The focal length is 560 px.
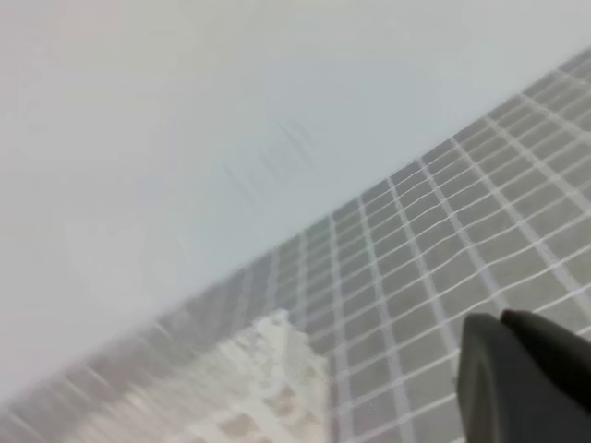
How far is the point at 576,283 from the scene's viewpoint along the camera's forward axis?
392 millimetres

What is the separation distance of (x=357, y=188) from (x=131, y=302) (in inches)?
15.85

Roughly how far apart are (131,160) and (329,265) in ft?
1.061

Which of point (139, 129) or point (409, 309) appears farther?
point (139, 129)

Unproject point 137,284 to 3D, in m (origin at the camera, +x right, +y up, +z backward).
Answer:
(-0.232, -0.074, -0.882)

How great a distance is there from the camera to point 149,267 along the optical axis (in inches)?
34.12

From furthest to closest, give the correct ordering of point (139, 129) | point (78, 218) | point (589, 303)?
point (78, 218)
point (139, 129)
point (589, 303)

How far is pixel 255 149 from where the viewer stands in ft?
2.535

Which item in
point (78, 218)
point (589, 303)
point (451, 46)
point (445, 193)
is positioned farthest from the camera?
point (78, 218)

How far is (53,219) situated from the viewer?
2.730ft

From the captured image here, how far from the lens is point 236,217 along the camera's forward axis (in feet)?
2.694

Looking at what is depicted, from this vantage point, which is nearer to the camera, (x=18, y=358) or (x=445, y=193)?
(x=445, y=193)

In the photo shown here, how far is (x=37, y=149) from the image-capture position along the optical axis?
779mm

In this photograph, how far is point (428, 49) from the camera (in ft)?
2.319

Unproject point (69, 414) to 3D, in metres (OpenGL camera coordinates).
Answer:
(-0.314, -0.258, -0.824)

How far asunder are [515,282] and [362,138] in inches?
14.75

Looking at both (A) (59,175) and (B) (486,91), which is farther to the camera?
(A) (59,175)

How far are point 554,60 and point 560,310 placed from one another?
44.5 centimetres

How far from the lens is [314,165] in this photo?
780 millimetres

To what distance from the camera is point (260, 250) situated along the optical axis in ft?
2.767

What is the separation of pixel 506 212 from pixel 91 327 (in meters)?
0.682

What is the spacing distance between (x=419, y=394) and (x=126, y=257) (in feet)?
1.882

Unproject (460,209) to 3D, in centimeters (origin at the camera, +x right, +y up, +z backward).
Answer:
(17.7, 2.9, -57.2)
